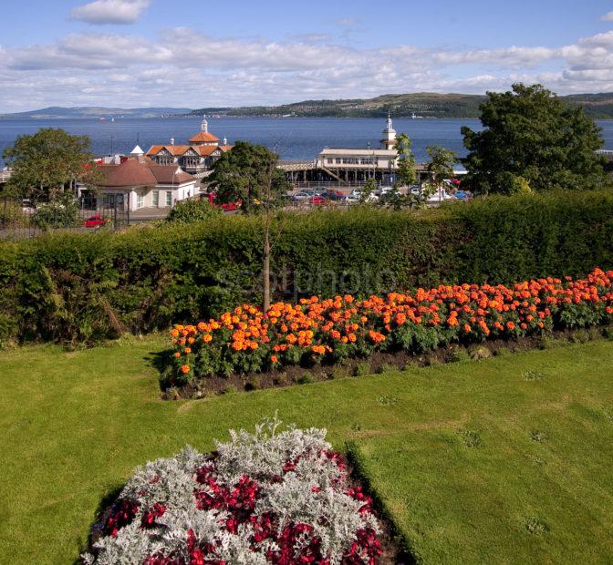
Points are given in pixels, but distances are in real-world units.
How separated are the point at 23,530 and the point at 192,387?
320 centimetres

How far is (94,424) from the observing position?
7.61 meters

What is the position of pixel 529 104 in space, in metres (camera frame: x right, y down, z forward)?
(13.30, -10.64, 35.00)

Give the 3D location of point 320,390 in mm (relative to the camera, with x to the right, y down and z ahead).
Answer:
(204, 1563, 8484)

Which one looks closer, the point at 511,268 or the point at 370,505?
the point at 370,505

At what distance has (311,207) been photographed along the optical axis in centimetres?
1327

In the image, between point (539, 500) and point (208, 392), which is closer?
point (539, 500)

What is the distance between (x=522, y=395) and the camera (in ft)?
27.3

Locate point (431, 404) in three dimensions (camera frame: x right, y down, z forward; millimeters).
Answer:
(1711, 1673, 8062)

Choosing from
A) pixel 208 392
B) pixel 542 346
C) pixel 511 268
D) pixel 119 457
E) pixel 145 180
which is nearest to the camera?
pixel 119 457

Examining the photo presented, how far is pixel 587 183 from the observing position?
35.6 m

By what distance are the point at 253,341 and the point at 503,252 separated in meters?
5.96

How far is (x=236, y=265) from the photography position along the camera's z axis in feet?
34.9

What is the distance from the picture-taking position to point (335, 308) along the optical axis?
989 centimetres

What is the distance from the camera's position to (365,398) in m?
8.25

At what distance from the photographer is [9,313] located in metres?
10.1

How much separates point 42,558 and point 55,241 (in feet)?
20.2

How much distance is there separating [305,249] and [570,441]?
18.4 ft

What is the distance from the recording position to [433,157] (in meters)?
15.2

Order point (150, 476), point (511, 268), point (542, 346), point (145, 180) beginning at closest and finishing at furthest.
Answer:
point (150, 476) → point (542, 346) → point (511, 268) → point (145, 180)

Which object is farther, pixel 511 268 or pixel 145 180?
pixel 145 180

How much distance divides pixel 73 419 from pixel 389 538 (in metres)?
4.51

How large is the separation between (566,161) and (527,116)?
430cm
